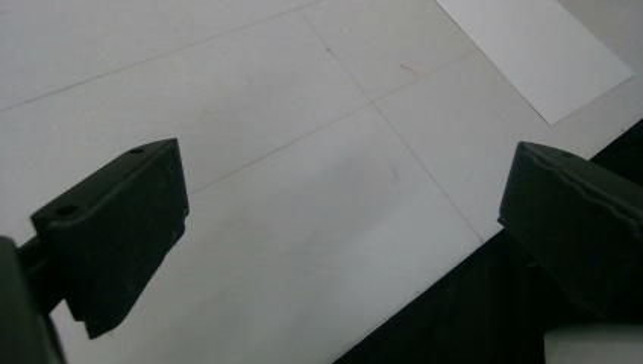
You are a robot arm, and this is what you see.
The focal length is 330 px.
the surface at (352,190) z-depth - 186 mm
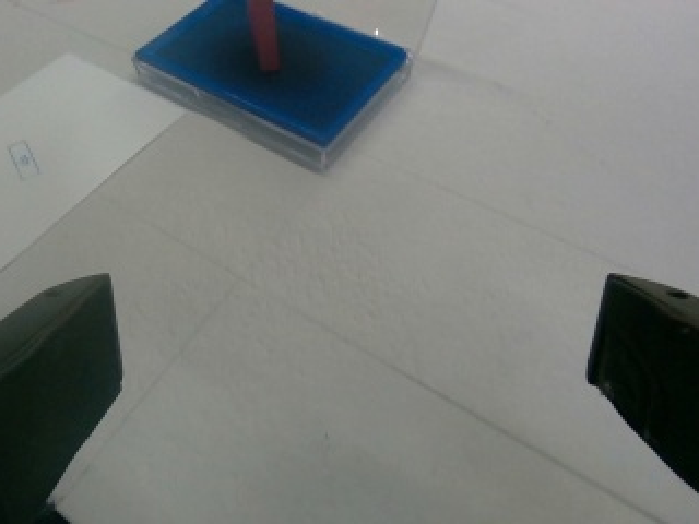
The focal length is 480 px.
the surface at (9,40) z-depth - 294 mm
